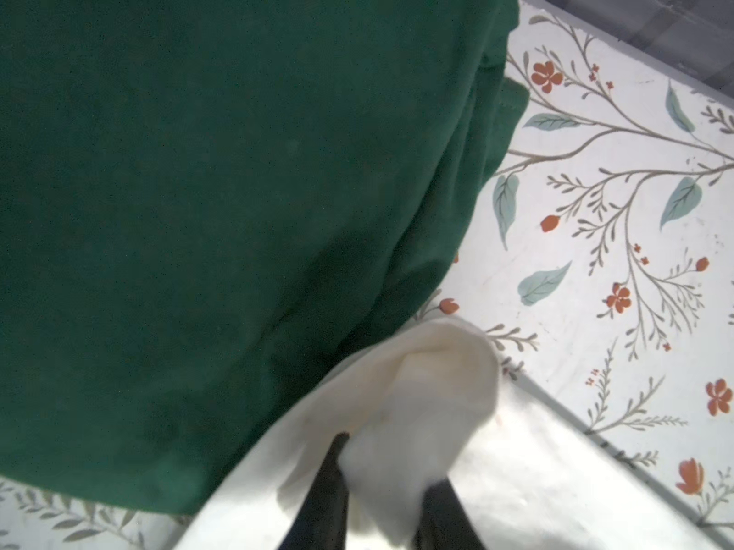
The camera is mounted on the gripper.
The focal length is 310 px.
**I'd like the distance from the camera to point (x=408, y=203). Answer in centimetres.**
9.5 cm.

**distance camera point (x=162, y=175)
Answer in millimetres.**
88 mm.

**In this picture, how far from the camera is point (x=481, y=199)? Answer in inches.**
5.7 in.

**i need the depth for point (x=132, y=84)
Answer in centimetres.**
8.8 cm.

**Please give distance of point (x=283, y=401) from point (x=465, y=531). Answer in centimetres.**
6.6 cm.

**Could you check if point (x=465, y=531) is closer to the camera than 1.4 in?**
Nope.

